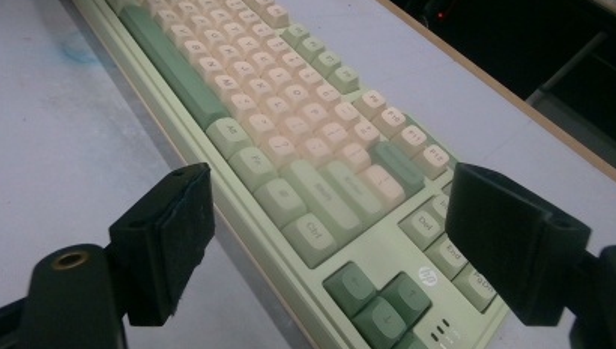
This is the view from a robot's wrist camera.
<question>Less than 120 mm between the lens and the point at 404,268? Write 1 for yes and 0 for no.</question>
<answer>0</answer>
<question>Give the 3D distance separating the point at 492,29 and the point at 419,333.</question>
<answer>Around 1794 mm.</answer>
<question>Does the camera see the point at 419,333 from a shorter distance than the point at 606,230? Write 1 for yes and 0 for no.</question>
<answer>1</answer>
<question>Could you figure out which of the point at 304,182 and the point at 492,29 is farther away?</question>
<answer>The point at 492,29.</answer>
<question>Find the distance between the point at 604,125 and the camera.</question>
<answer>Around 1300 mm.</answer>
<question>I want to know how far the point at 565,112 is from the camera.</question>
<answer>Around 1371 mm.</answer>
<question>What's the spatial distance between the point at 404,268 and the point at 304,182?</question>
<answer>Around 65 mm.</answer>
